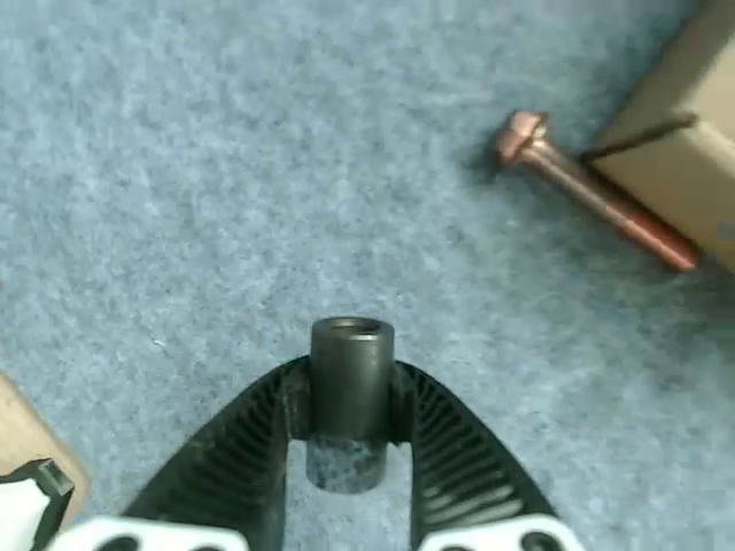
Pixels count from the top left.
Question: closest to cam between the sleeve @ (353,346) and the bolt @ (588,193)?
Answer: The sleeve.

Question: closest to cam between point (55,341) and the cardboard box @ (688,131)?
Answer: The cardboard box @ (688,131).

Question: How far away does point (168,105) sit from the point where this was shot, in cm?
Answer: 16.1 centimeters.

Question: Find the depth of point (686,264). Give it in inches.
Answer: 6.2 inches.

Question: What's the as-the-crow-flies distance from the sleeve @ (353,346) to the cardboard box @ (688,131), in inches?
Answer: 3.3 inches.

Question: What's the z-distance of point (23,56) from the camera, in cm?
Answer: 16.0 centimeters.

